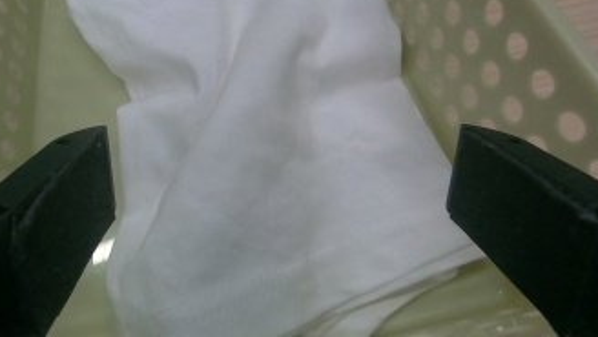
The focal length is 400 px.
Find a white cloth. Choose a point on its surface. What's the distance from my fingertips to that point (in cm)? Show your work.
Where the fingertips would meet: at (274, 144), depth ~ 11.4 cm
White cloth: at (265, 146), depth ~ 15.2 cm
Forward = object depth - fingertip depth = 15.2 - 11.4 = 3.8 cm
Right of the fingertips ~ 0.0 cm
Down from the fingertips ~ 0.3 cm
Total distance = sqrt(forward**2 + right**2 + down**2) = sqrt(3.8**2 + 0.0**2 + 0.3**2) = 3.8 cm
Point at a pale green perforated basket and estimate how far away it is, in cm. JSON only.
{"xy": [484, 17], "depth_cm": 13.9}
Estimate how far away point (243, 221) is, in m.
0.139
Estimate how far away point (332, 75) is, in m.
0.182
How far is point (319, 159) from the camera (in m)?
0.167
